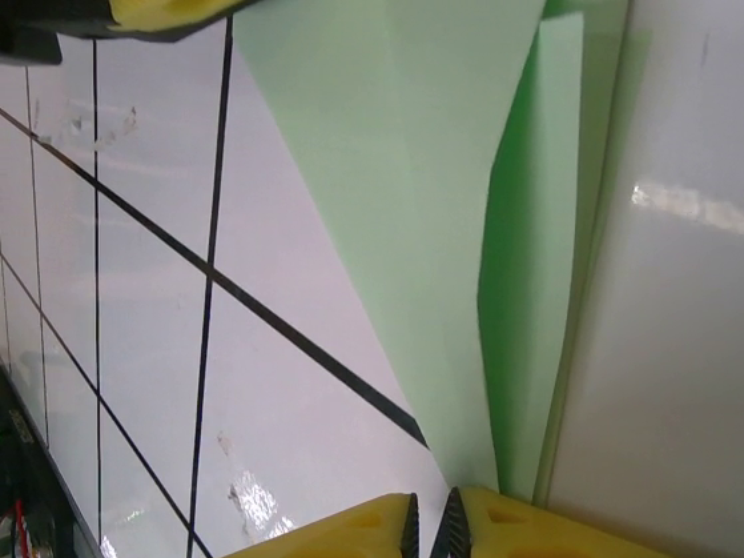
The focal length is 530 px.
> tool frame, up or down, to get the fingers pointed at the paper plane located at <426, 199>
up
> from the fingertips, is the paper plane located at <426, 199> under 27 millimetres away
no
